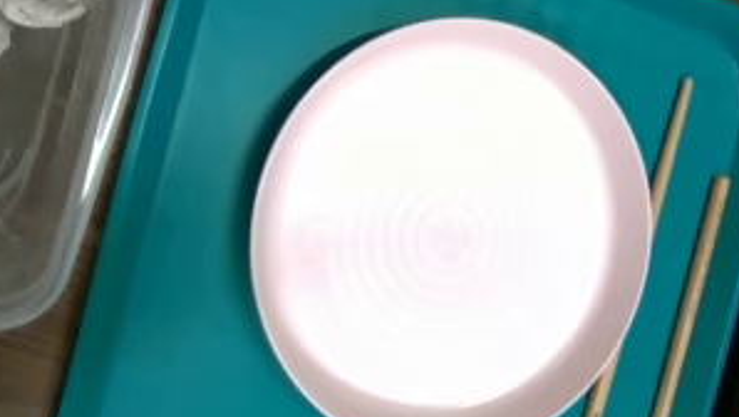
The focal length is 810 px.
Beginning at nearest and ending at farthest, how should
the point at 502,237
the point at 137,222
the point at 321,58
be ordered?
the point at 137,222, the point at 321,58, the point at 502,237

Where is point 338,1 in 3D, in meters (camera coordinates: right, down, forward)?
(-0.013, -0.087, 0.337)

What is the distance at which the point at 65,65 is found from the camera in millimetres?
299

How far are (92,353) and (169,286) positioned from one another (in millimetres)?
39

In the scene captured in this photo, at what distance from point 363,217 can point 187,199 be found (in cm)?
7.4

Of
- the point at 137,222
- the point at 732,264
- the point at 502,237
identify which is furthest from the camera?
the point at 732,264

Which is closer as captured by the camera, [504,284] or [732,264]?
[504,284]

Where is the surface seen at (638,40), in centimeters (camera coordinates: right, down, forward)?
(12.7, -8.0, 38.6)

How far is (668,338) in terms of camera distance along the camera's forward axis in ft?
1.335

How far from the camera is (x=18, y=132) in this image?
297mm

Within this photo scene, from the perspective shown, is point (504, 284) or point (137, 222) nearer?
point (137, 222)

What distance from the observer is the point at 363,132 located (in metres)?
0.341

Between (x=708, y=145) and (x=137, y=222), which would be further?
(x=708, y=145)

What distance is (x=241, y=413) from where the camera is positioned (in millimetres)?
338

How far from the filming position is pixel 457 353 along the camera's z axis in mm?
365

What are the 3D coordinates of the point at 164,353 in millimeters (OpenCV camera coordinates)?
(-83, 59, 325)

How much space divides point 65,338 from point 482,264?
18.0cm

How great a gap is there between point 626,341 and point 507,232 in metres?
0.088

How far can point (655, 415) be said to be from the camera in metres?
0.405

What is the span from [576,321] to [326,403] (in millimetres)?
127

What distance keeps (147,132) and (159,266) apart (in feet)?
0.177

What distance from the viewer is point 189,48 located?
0.318 meters

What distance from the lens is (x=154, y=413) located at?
0.326 metres
